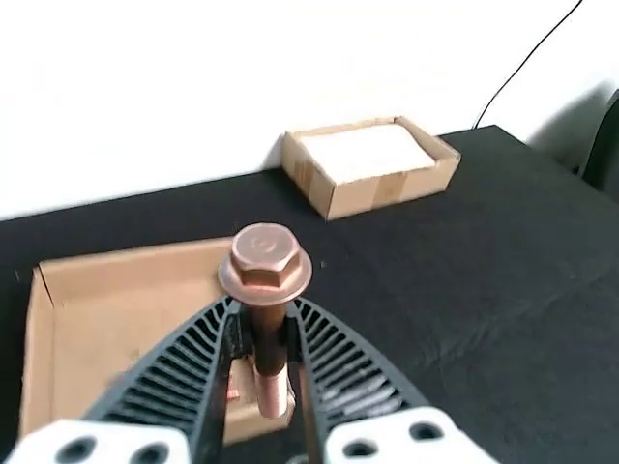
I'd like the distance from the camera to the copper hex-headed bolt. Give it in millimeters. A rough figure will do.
99 millimetres
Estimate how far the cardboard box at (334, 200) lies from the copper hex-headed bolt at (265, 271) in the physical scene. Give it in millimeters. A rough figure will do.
339 millimetres
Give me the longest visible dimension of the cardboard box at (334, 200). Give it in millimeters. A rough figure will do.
194 millimetres
